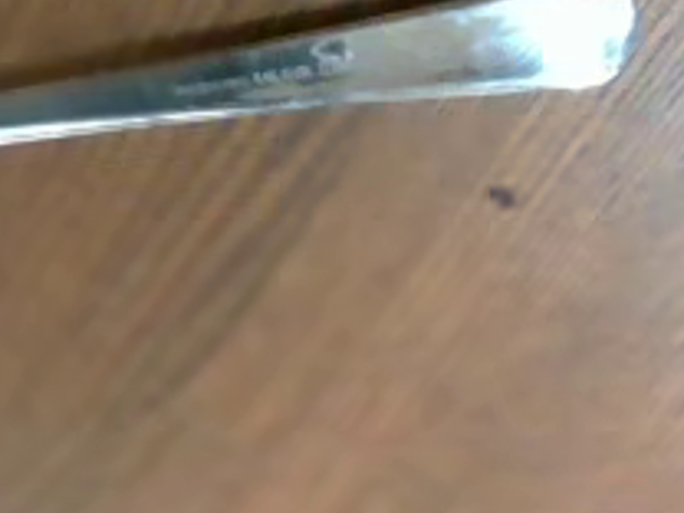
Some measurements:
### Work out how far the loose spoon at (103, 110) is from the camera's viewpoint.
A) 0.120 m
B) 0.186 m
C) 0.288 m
B

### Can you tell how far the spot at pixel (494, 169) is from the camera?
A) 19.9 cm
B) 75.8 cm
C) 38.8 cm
A

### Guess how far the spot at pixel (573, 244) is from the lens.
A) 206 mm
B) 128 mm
A

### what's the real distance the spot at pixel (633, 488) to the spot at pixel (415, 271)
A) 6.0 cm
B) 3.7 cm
A

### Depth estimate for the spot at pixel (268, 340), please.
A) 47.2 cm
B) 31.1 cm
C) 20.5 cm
C

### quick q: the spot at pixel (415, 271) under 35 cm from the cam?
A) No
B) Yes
B

